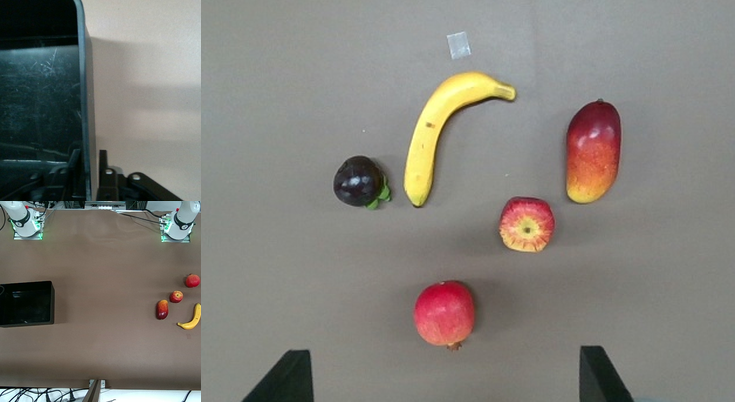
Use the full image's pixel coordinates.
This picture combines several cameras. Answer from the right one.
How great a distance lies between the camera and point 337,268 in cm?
62.3

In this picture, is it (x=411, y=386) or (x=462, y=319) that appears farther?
(x=411, y=386)

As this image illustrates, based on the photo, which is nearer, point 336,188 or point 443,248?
point 336,188

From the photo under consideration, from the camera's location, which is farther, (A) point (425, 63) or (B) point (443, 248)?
(B) point (443, 248)

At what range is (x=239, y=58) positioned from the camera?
58.4 cm

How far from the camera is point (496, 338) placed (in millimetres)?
618

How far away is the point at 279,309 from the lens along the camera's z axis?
2.102ft

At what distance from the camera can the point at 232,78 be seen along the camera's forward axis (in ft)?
1.934

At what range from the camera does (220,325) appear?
2.144 feet

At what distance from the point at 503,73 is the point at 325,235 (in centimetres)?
31.7

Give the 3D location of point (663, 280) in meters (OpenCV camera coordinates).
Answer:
(0.254, 0.102, 0.583)

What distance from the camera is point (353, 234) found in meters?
0.612

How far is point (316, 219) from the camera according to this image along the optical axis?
61.3cm

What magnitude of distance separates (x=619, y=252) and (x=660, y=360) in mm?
159

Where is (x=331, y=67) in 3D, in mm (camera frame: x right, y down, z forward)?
(-174, -169, 575)

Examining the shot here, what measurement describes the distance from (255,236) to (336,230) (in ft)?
0.377

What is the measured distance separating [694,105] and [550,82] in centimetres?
17.7
